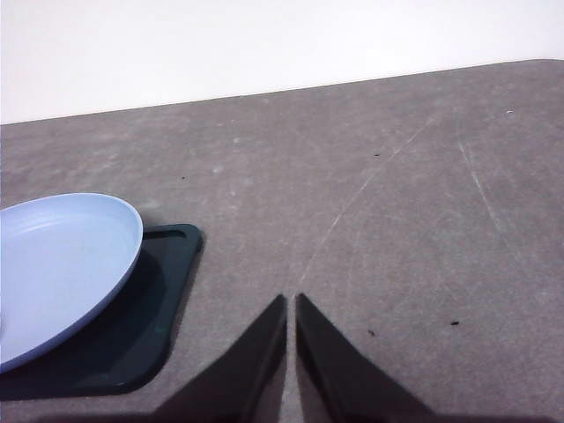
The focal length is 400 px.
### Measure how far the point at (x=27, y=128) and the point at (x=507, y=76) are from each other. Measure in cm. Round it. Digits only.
78

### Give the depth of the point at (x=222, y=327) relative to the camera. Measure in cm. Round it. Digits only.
27

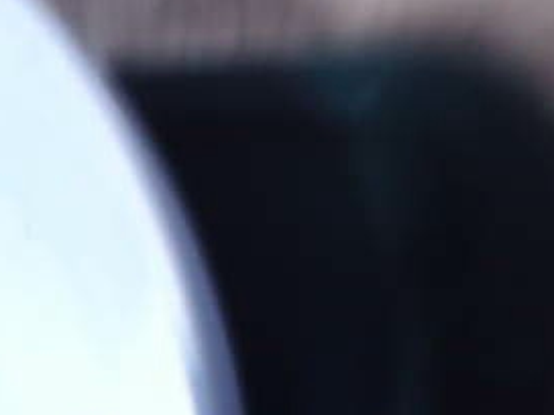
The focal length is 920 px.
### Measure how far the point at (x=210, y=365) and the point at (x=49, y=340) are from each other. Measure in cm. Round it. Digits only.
5

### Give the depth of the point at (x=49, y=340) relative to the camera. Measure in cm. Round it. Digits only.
17

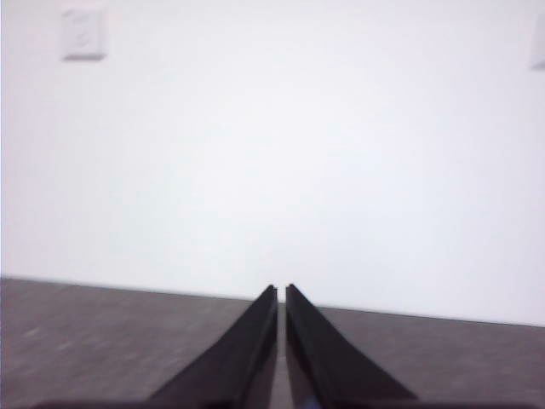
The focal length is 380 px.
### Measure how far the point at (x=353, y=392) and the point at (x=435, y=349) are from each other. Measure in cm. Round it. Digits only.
65

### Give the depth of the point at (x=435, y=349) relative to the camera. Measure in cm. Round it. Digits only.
64

